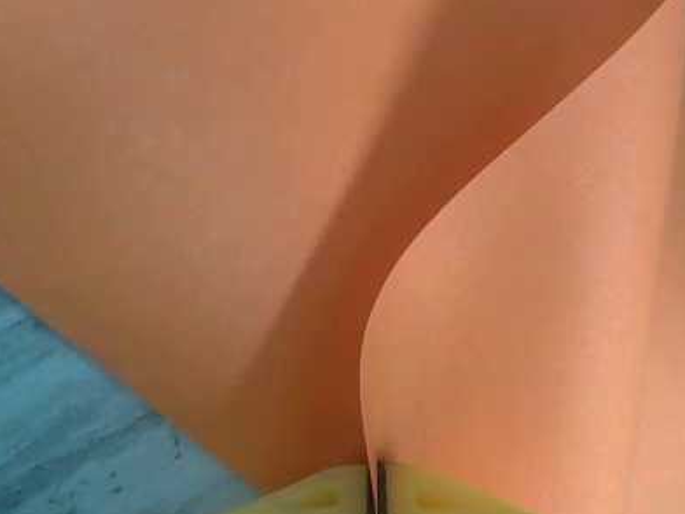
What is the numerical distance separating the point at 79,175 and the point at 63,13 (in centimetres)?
1.6

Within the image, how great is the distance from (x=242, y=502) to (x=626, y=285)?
65 mm

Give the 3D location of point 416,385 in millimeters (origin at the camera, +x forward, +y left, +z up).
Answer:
(93, -10, -17)

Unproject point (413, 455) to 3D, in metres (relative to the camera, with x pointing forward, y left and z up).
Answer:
(0.095, -0.010, -0.028)

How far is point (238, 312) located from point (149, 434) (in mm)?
18

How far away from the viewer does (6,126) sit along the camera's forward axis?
6.8cm

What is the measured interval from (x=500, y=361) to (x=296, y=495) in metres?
0.036

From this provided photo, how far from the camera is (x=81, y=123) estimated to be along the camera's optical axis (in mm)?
70

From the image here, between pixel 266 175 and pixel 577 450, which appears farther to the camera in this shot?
pixel 577 450

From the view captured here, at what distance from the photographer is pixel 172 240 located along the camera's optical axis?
0.252 ft

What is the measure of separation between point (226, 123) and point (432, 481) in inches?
1.90

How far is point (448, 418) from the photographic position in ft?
0.315

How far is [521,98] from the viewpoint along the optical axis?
0.304ft

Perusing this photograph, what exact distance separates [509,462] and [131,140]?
70 mm

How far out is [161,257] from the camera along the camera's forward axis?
77 millimetres

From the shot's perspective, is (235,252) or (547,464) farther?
(547,464)

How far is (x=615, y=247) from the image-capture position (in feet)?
0.334

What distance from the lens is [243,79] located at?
76mm

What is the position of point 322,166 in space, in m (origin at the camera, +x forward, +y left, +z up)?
(0.082, 0.002, 0.011)

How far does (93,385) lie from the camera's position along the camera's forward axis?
77mm

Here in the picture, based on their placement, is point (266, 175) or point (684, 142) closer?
point (266, 175)
